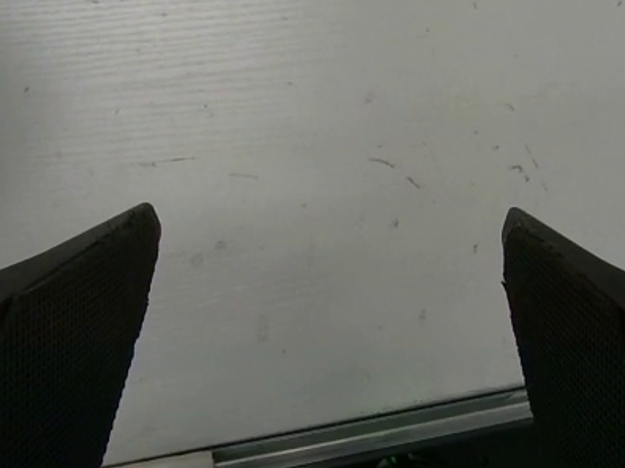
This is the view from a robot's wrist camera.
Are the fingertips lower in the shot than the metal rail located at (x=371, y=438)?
No.
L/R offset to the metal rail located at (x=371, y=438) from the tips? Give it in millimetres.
15 mm right.
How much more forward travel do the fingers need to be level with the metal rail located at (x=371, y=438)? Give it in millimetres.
About 15 mm.
